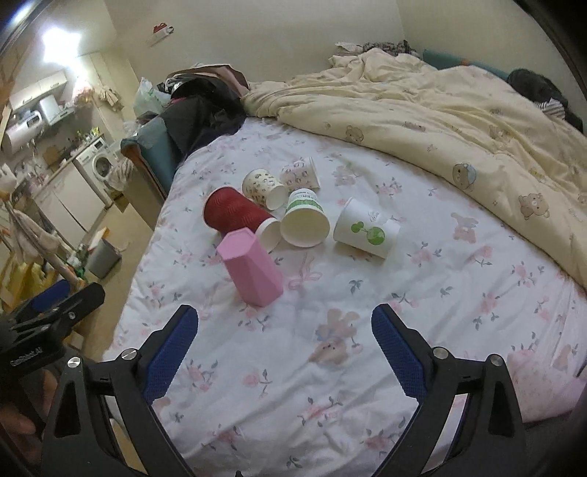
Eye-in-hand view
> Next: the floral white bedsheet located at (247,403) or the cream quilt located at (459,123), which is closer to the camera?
It looks like the floral white bedsheet is nearer.
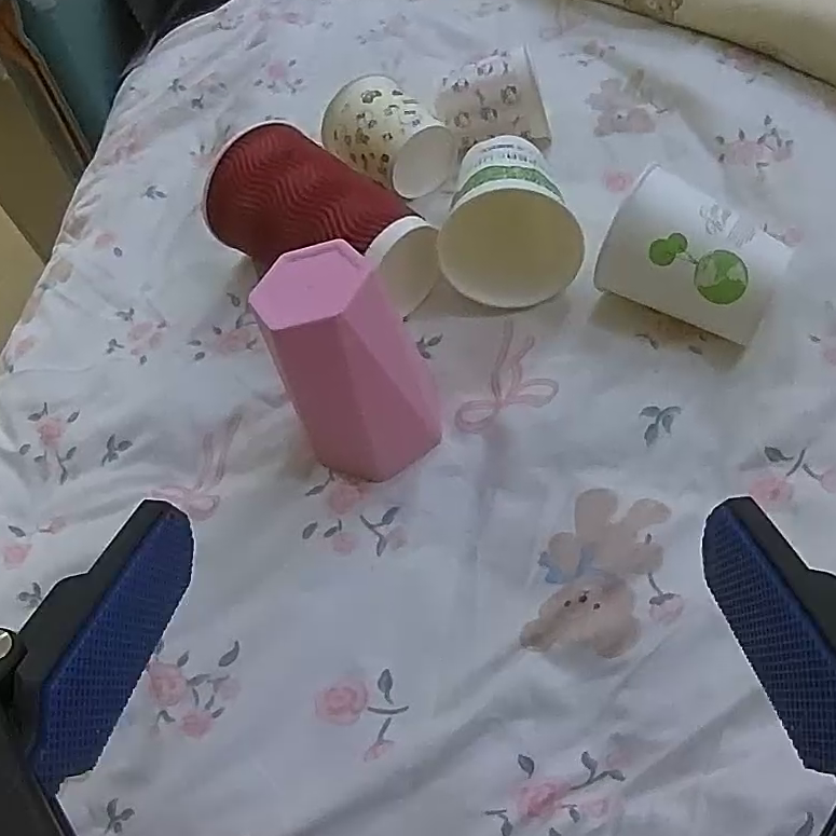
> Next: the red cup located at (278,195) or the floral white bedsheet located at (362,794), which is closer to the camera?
It looks like the floral white bedsheet is nearer.
